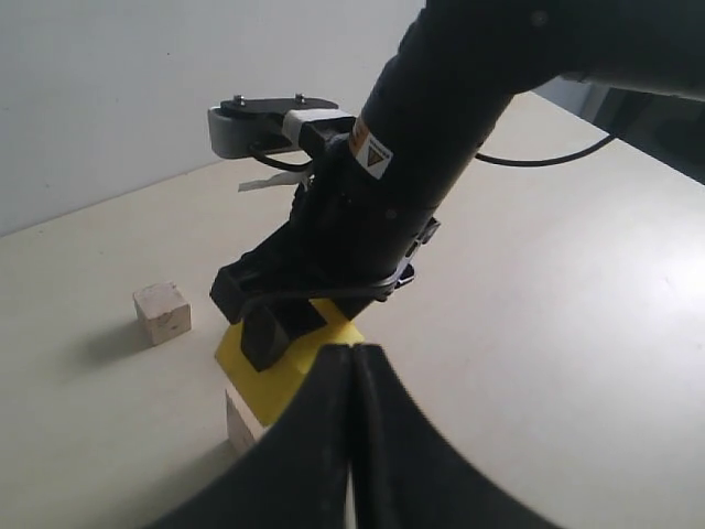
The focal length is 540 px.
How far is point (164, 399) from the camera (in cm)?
48.6
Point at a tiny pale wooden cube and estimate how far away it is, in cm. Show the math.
Position in the image: (162, 309)
Edge pixels: (151, 286), (175, 337)
Apparent size = sqrt((175 - 151)**2 + (337 - 286)**2) = 56 px
True size ~ 5.5 cm
Depth = focal length * true size / apparent size = 540 * 5.5 / 56 = 53.0 cm
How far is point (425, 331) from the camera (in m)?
0.575
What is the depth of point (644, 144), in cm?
244.0
